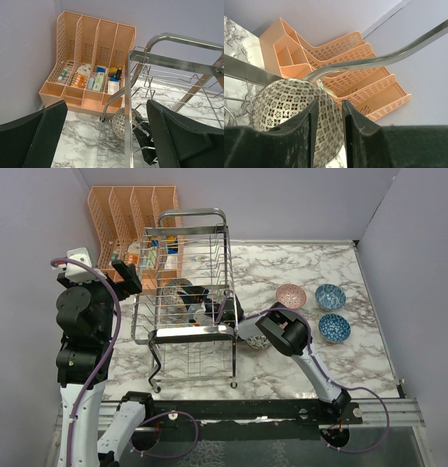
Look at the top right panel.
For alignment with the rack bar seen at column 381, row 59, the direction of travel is right.
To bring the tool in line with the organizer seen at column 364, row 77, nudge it right.
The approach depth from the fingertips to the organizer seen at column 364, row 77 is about 28.8 centimeters.
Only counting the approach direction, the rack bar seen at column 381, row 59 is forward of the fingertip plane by 7.5 centimeters.
